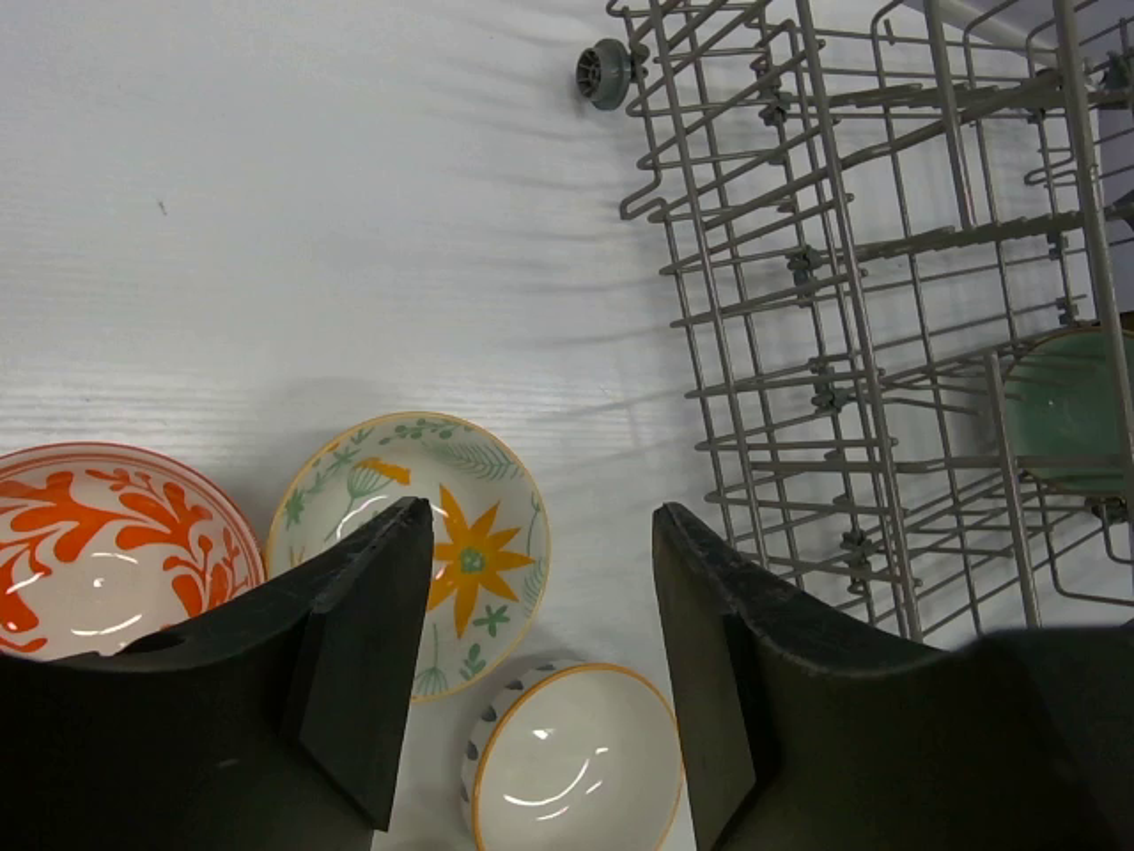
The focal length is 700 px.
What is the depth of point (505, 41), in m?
0.374
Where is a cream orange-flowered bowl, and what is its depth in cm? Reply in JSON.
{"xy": [124, 545], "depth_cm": 27.1}
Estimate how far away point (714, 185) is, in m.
0.384
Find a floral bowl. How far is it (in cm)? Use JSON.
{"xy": [443, 460], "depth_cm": 31.9}
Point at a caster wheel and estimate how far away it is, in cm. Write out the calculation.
Location: (605, 71)
Opposite edges: (583, 96), (628, 51)
Size in pixels = sqrt((628 - 583)^2 + (96 - 51)^2) = 64 px
Physical size: about 3.3 cm
Distance from the camera = focal length * physical size / size in pixels = 700 * 3.3 / 64 = 36.1 cm
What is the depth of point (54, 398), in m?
0.273
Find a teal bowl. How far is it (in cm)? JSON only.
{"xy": [1060, 399], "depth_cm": 49.9}
